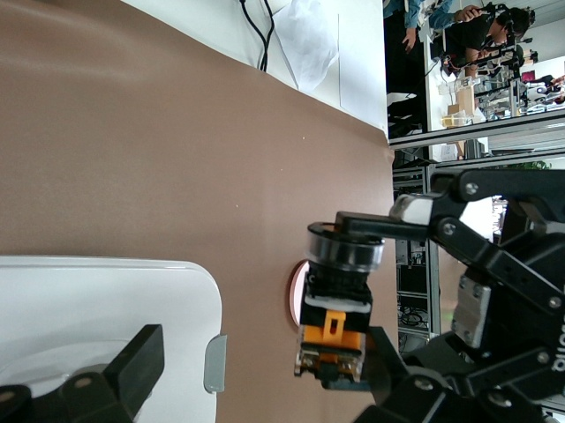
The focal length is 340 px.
Query: whats closer to the camera the point at [161, 94] or the point at [116, 408]
Result: point at [116, 408]
Query: Please tell me the depth of the point at [530, 207] as seen from the camera. Use inches. Digits only.
Result: 7.3
Query: How far from the camera would you say the point at [42, 33] is, in inches? Digits only.
Result: 15.9
Query: Distance between the point at [42, 33] and the point at [527, 374] please
Use inches. Digits only.
Result: 22.0
Query: What distance is the point at [90, 70] from the camera at, in inches? Digits only.
Result: 17.6
Query: Is the point at [551, 272] more than 3 in from where the picture was taken? Return a boolean.
Result: true
Query: What's the distance from my viewpoint to the point at [527, 374], in inches? Digits only.
Result: 6.7
Query: What distance separates the point at [530, 207] from the point at [90, 70], in inches? Digits only.
Result: 19.9
